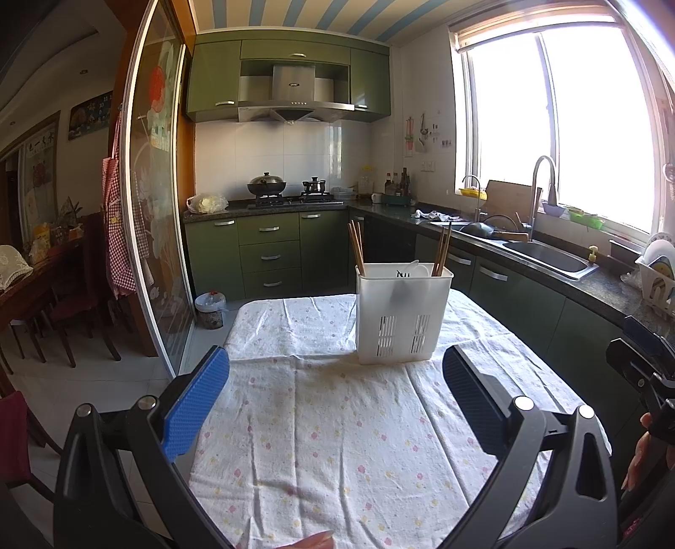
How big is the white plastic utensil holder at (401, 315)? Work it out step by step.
Physical span ≈ 16.4 cm
Opposite edges: (405, 263), (405, 362)
Span in pixels = 362 - 263 = 99 px
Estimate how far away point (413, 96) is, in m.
1.746
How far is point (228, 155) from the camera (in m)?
2.040
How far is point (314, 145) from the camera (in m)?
2.270
